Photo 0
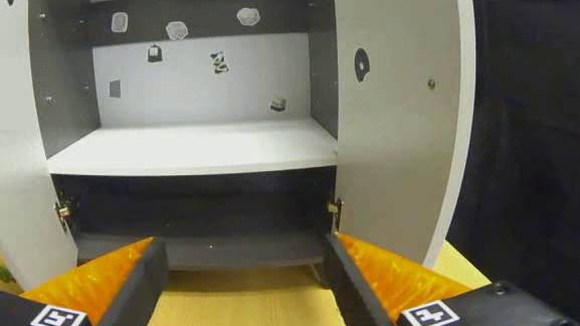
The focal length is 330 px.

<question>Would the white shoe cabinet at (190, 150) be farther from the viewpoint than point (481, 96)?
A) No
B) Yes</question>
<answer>A)</answer>
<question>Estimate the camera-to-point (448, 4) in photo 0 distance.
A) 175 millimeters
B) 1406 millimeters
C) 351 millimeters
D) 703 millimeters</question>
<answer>A)</answer>
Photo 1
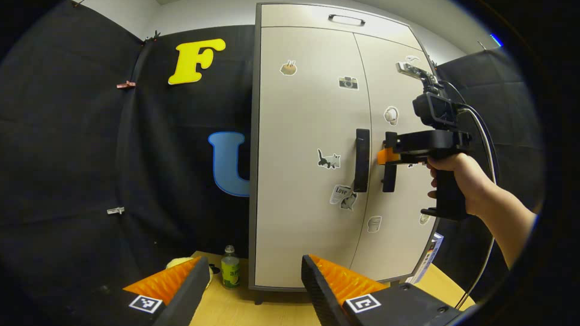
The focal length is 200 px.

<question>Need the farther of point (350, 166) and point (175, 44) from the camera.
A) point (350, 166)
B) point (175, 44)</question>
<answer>B)</answer>
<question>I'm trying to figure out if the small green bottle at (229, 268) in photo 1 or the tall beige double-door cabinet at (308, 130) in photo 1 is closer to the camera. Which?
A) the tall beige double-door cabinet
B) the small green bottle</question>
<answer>A)</answer>
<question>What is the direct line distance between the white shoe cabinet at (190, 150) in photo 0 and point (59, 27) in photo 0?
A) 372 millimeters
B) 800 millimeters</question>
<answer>A)</answer>
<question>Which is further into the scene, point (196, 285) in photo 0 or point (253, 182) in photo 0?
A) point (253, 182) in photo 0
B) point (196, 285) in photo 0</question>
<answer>A)</answer>
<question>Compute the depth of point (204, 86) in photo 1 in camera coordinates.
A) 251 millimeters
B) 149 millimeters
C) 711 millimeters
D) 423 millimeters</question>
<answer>C)</answer>
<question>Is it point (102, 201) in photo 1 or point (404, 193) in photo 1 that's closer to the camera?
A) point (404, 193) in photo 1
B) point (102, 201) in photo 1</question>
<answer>A)</answer>
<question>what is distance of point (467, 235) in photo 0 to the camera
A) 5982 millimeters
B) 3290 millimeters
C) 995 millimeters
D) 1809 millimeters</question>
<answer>C)</answer>
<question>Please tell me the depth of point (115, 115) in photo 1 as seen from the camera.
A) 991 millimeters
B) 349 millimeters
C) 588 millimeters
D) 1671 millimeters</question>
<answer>C)</answer>
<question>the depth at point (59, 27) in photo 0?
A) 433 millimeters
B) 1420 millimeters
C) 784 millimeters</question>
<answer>A)</answer>
